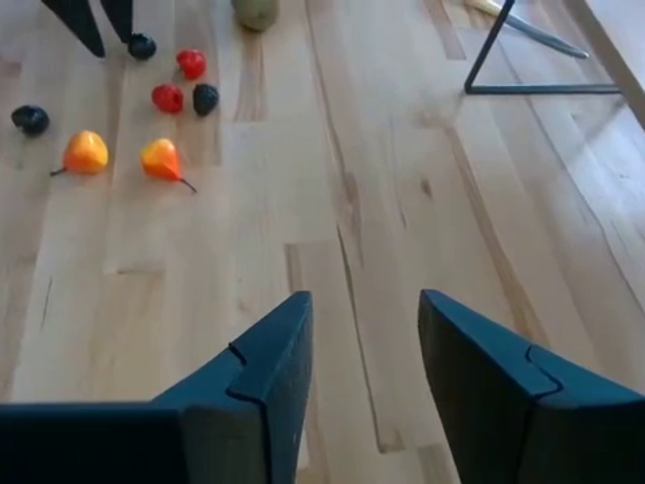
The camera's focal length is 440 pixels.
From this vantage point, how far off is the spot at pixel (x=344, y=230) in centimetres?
Approximately 35.0 cm

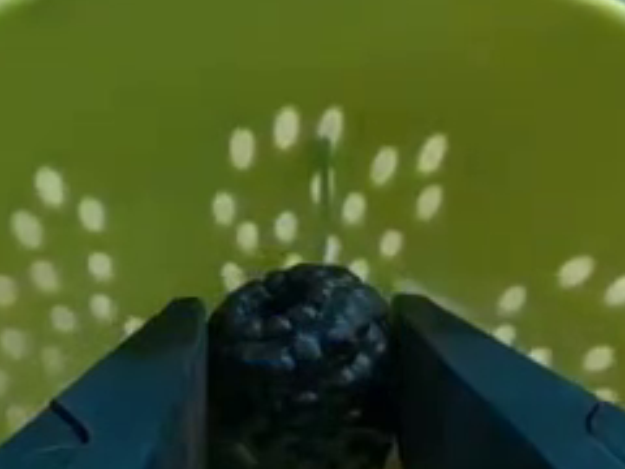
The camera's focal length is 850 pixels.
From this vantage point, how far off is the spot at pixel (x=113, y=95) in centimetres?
Approximately 10.4 cm

